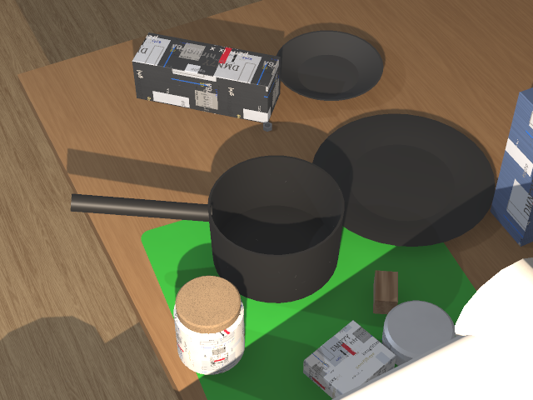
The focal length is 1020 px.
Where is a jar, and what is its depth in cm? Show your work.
Position in the image: (209, 325)
Opposite edges: (207, 276), (210, 374)
Size in pixels = √((210 − 207)² + (374 − 276)²) = 98 px
Real size ≈ 11.7 cm
Distance = focal length × real size ÷ size in pixels = 1020 × 11.7 ÷ 98 = 121.8 cm
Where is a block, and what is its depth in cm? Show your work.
Position in the image: (385, 292)
Opposite edges: (385, 271), (385, 313)
Size in pixels = 313 − 271 = 42 px
Real size ≈ 5.3 cm
Distance = focal length × real size ÷ size in pixels = 1020 × 5.3 ÷ 42 = 128.7 cm
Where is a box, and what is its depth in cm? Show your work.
Position in the image: (348, 361)
Opposite edges: (320, 387), (377, 340)
Size in pixels = √((377 − 320)² + (387 − 340)²) = 74 px
Real size ≈ 8.9 cm
Distance = focal length × real size ÷ size in pixels = 1020 × 8.9 ÷ 74 = 122.7 cm
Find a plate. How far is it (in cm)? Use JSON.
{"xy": [407, 179], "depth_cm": 141.4}
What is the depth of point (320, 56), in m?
1.594
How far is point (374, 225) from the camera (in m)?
1.348
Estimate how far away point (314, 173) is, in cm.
131.3
